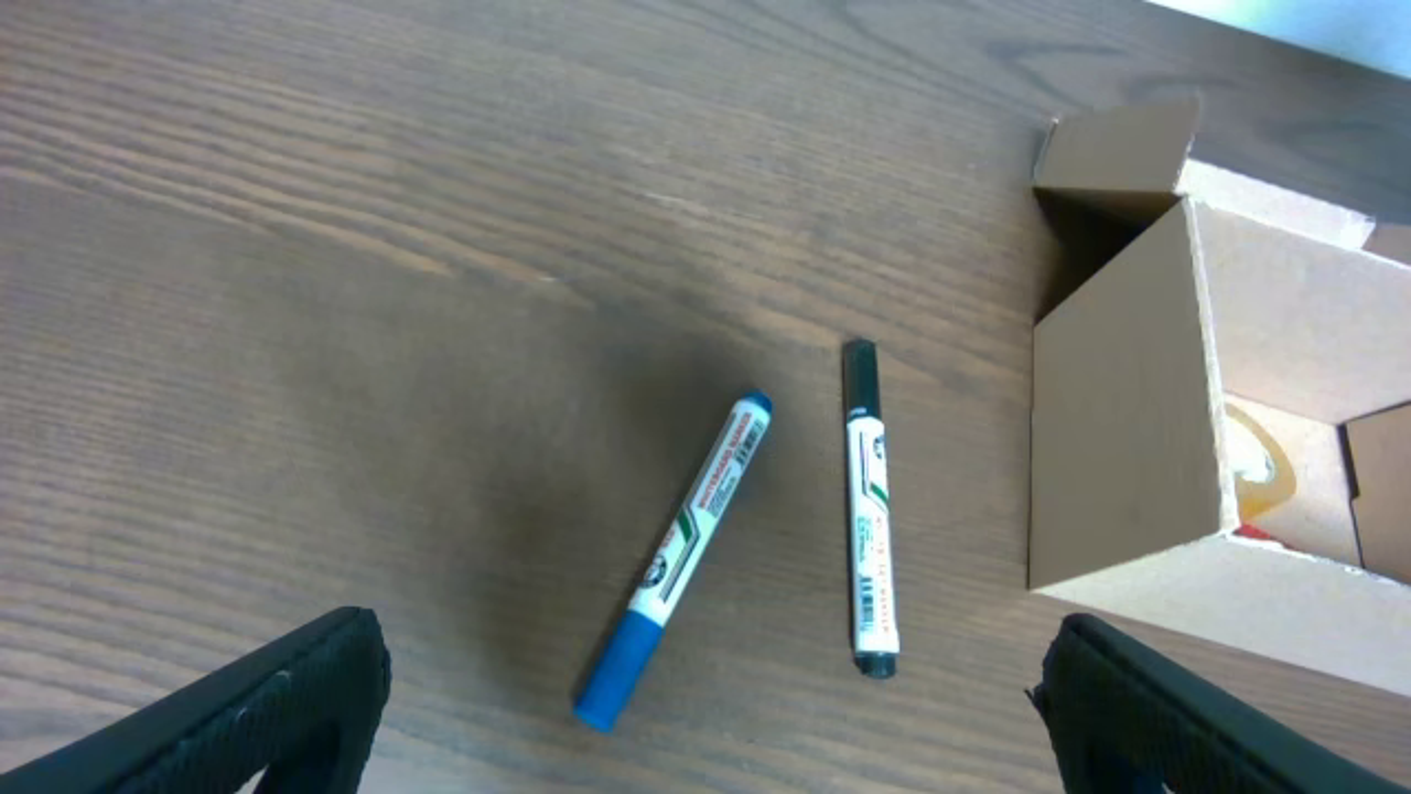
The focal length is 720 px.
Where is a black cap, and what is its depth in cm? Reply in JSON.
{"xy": [860, 351], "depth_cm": 31.8}
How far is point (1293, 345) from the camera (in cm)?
32.1
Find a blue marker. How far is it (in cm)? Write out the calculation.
Position in the image: (633, 640)
Edge pixels: (589, 724), (764, 395)
Apparent size = √((764 - 589)² + (724 - 395)²) = 373 px
True size ≈ 13.8 cm
Distance = focal length · true size / apparent size = 720 · 13.8 / 373 = 26.6 cm
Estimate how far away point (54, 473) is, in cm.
24.6
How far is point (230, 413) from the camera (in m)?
0.266
